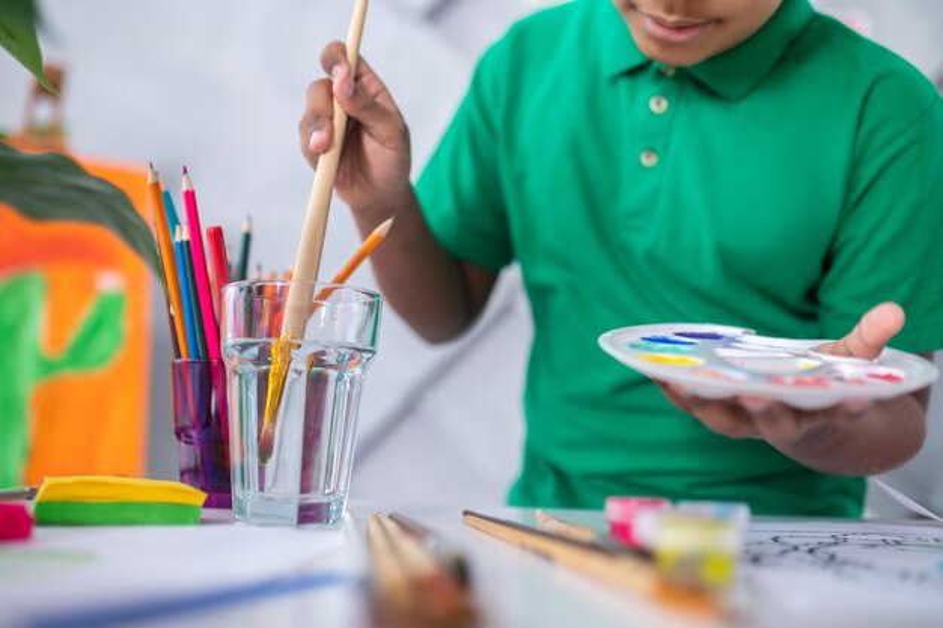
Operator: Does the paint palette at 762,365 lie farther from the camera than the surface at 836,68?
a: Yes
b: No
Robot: b: No
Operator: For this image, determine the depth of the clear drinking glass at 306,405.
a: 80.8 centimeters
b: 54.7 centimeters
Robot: a: 80.8 centimeters
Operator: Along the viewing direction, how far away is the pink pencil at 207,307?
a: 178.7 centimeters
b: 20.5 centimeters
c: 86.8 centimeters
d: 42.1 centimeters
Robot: c: 86.8 centimeters
